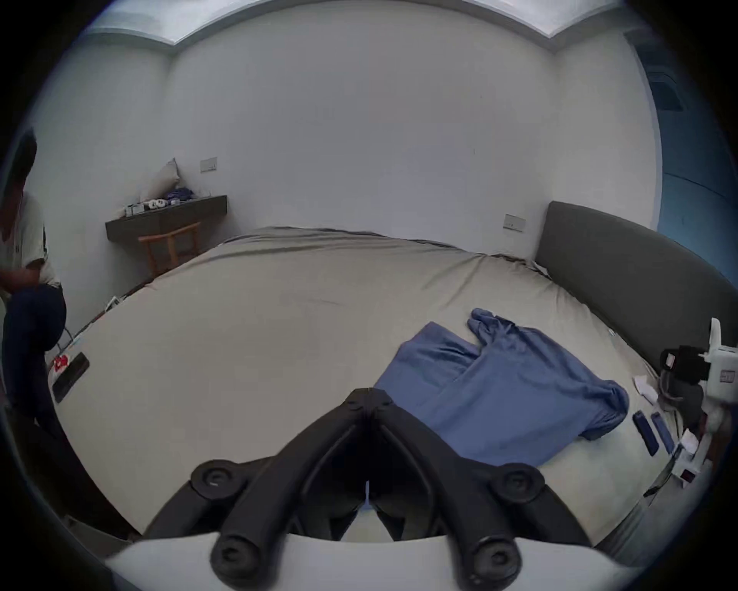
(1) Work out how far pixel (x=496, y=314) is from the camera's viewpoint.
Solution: 608mm
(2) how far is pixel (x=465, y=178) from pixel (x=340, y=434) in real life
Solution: 1442mm
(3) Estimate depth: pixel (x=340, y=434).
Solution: 72mm
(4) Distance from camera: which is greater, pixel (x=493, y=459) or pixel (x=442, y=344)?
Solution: Pixel (x=442, y=344)
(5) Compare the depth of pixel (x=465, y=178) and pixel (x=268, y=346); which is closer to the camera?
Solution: Pixel (x=268, y=346)
